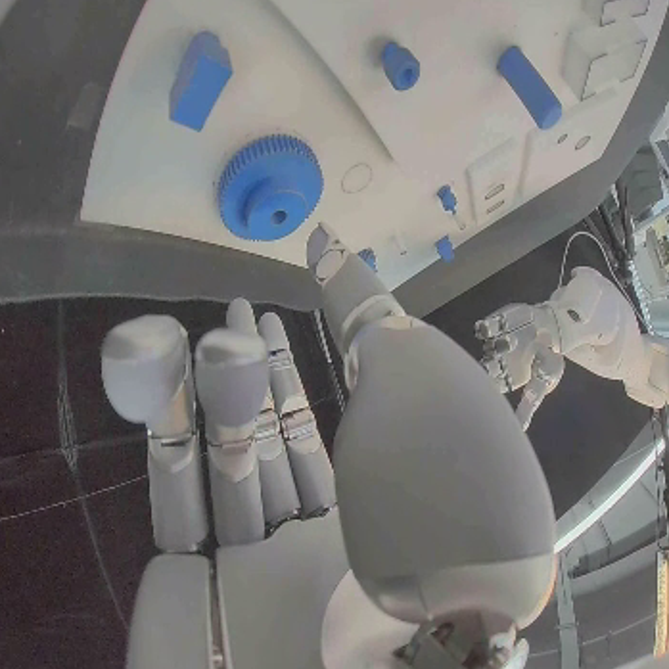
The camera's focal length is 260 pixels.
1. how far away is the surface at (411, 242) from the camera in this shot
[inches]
Approximately 11.5 inches.
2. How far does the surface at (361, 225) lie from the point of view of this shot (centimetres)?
Approximately 22.3 centimetres.
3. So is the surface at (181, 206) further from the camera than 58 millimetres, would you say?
Yes.
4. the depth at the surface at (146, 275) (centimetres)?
Approximately 15.8 centimetres.
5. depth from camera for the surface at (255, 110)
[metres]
Approximately 0.101 metres.
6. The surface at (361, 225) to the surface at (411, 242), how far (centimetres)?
Approximately 9.6 centimetres.
